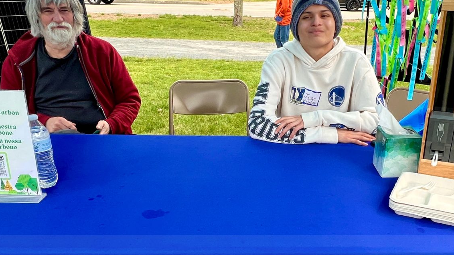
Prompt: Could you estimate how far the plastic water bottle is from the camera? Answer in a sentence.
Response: The plastic water bottle is at a depth of 1.41 meters.

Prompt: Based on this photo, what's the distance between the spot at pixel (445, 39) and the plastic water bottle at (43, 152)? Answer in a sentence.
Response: As the crow flies, the spot at pixel (445, 39) to the plastic water bottle at (43, 152) is 1.16 meters.

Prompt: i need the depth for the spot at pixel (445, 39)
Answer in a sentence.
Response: From the viewpoint of this photo, the spot at pixel (445, 39) is 1.37 meters away.

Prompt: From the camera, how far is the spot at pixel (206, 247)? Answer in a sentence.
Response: In camera coordinates, the spot at pixel (206, 247) has a depth of 1.22 meters.

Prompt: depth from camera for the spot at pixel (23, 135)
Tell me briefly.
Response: The spot at pixel (23, 135) sits 1.34 meters from the camera.

